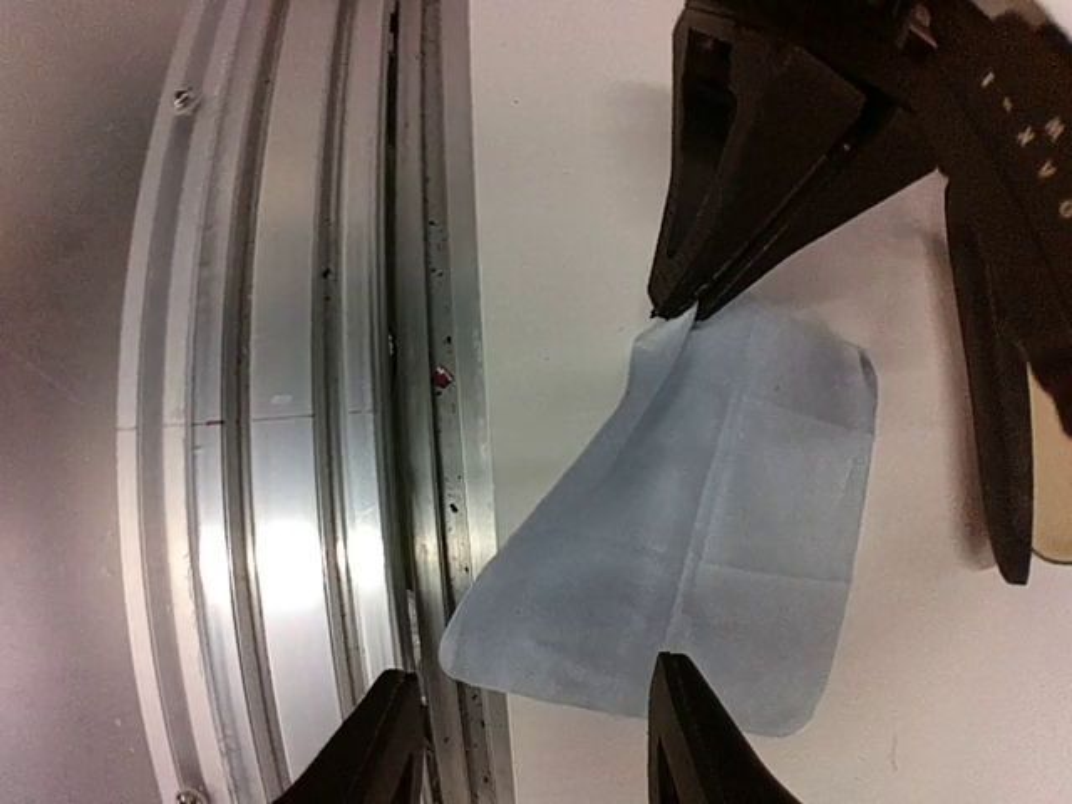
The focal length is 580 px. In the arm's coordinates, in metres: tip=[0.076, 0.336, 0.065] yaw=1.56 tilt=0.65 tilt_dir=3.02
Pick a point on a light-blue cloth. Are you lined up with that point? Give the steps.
Light-blue cloth: pixel (697, 535)
Spot straight below the gripper: (500, 621)
Error right in the picture ≈ 0.063 m
Error up in the picture ≈ 0.024 m
Picture right, in the arm's axes = (cos(yaw), sin(yaw)) = (cos(1.56), sin(1.56)) = (0.011, 1.000)
Picture up, in the arm's axes = (-sin(yaw), cos(yaw)) = (-1.000, 0.011)
Move = error right × picture right + error up × picture up = 0.063 × (0.011, 1.000) + 0.024 × (-1.000, 0.011) = (-0.023, 0.063) m
Goal = tip + move = (0.076, 0.336) + (-0.023, 0.063) = (0.053, 0.399) m
Distance to move = √((-0.023)² + 0.063²) = 0.067 m
Lined up (within 0.02 m)? 0.067 ≥ 0.02, so no
